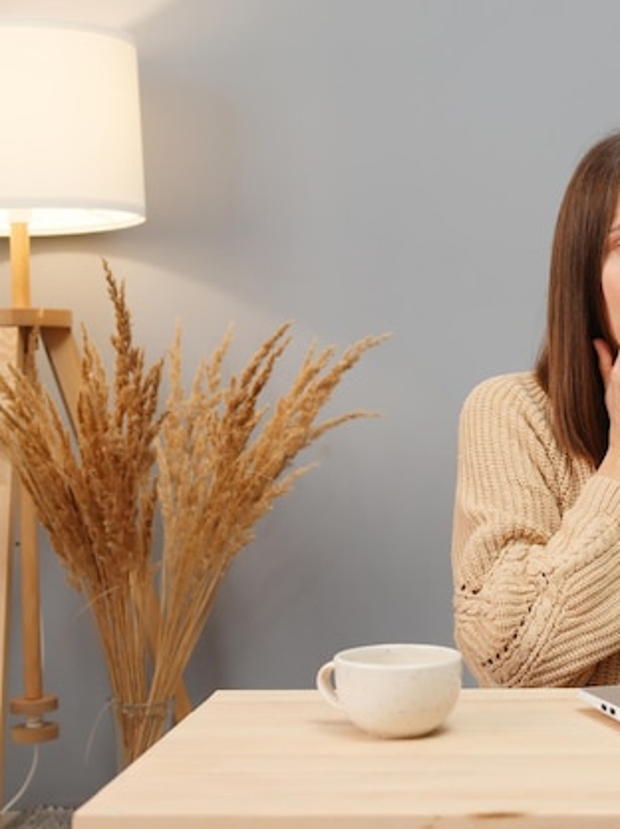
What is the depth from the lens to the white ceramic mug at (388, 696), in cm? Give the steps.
Opposite edges: (316, 687), (461, 687)
Real span parallel to the image plane ≈ 9.7 cm
Span in the image = 461 - 316 = 145 px
Focal length ≈ 1410 px
Depth = focal length × real span / span in the image = 1410 × 9.7 / 145 = 94.3 cm
